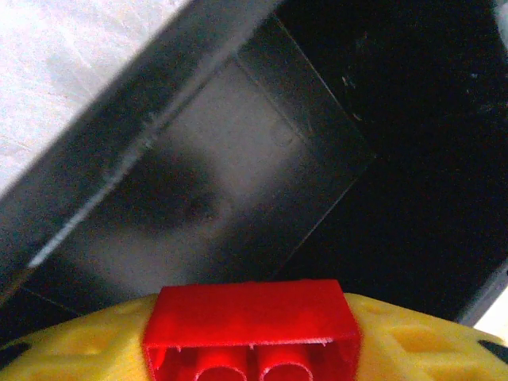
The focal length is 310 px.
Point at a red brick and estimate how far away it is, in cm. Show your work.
Position in the image: (250, 317)
Endpoints: (145, 330), (359, 330)
Apparent span = 359 - 145 = 214 px
Actual span ≈ 4.6 cm
Depth = focal length * actual span / apparent span = 310 * 4.6 / 214 = 6.7 cm
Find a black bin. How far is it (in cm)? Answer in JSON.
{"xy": [198, 182], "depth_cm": 13.1}
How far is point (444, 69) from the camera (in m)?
0.09
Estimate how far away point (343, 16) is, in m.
0.10
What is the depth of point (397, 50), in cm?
9.3
